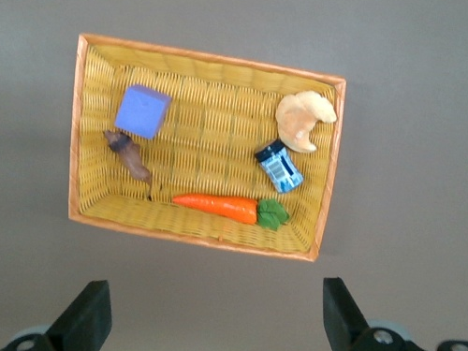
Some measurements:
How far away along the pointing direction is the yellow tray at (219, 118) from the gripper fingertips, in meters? I'd say 0.429 meters.
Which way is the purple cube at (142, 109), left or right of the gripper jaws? That's left.
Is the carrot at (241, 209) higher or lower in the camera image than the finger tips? The carrot at (241, 209) is higher in the camera image.
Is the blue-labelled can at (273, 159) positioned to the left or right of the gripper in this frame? I'd say right.
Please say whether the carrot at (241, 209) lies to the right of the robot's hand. Yep
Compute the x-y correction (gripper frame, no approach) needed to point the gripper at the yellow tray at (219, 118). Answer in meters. Go 0.021 meters to the left and 0.065 meters up.
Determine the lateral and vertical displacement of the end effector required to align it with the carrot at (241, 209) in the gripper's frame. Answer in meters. In the end effector's frame, pointing the fingers straight at the carrot at (241, 209) calls for a shift of 0.013 meters to the right and 0.076 meters down.
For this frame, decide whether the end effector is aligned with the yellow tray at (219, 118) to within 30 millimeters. Nope
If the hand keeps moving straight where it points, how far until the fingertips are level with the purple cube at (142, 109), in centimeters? Approximately 36.9 centimeters.
